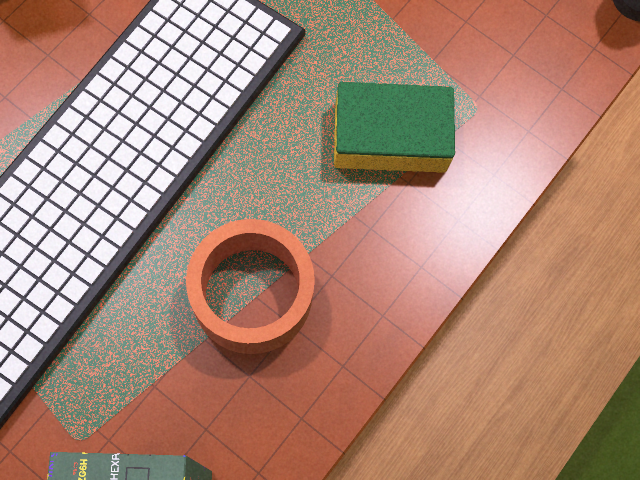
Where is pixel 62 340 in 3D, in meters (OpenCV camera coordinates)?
(-0.203, 0.079, 0.701)

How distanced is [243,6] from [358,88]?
0.135m

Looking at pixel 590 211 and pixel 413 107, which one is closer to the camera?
pixel 413 107

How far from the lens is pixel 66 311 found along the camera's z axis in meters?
0.704

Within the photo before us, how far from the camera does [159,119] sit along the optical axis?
0.755 metres

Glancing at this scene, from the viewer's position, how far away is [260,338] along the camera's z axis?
673 mm

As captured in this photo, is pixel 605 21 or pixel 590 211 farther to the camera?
pixel 590 211

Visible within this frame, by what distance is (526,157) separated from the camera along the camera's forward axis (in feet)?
2.558

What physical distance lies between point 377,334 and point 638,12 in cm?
38.4

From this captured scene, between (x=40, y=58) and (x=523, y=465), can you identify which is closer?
(x=40, y=58)

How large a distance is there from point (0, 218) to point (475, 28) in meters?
0.449

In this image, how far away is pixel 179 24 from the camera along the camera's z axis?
2.568 feet

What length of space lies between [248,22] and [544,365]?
0.844 meters

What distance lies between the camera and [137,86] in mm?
764

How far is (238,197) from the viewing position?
0.756m

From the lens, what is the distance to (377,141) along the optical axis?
735 mm

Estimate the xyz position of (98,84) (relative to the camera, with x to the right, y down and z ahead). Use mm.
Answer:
(-190, -133, 762)

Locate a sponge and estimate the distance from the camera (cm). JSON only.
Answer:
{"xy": [394, 127], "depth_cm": 73.9}
